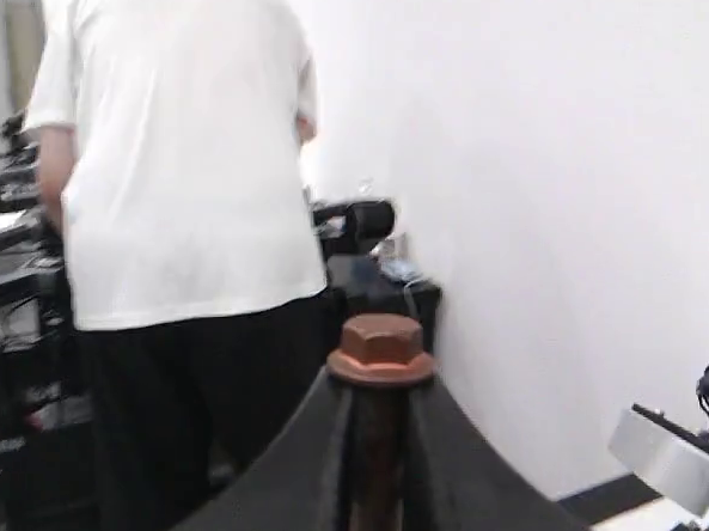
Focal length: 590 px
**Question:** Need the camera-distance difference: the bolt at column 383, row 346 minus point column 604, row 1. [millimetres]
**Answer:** -689 millimetres

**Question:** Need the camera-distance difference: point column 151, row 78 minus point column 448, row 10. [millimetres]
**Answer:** -249 millimetres

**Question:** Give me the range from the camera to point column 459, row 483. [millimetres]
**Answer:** 76 millimetres

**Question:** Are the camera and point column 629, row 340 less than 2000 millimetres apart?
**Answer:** yes

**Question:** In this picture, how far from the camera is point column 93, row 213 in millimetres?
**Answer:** 866 millimetres

